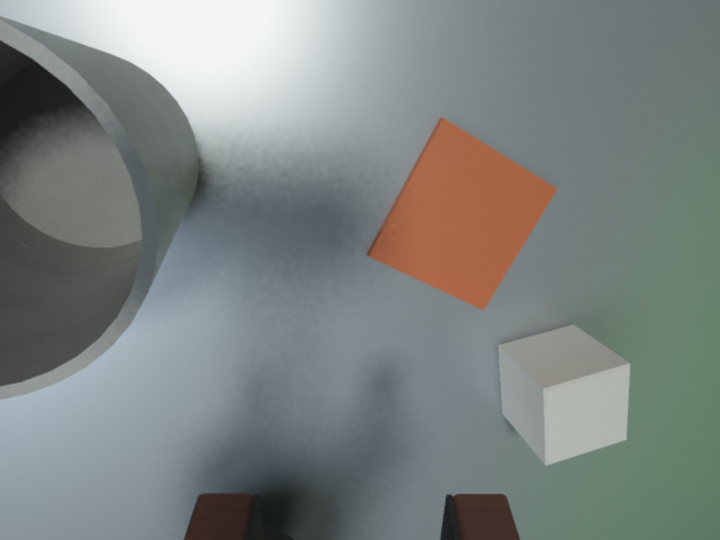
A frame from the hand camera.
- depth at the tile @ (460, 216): 224 millimeters
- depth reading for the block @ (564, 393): 220 millimeters
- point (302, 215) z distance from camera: 211 millimeters
